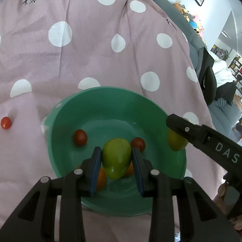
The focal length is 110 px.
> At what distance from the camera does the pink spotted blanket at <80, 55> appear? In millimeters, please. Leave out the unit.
276
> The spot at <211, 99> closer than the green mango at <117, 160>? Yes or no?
no
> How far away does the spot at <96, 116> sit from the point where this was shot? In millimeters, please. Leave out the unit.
227
